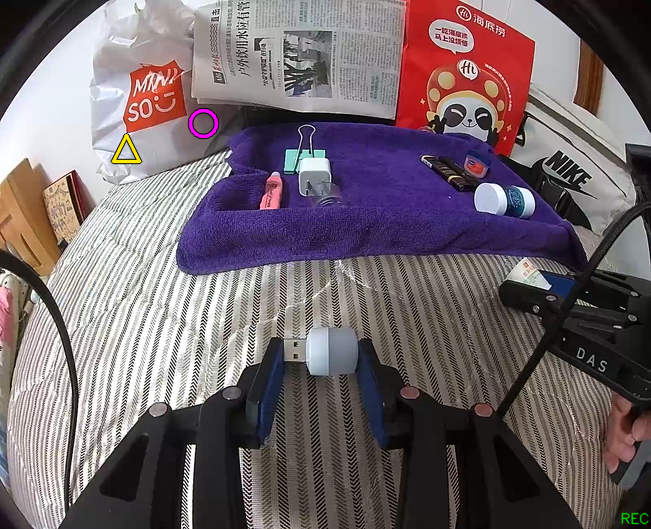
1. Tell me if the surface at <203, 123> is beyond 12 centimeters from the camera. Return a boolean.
true
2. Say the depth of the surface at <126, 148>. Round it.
about 21 centimeters
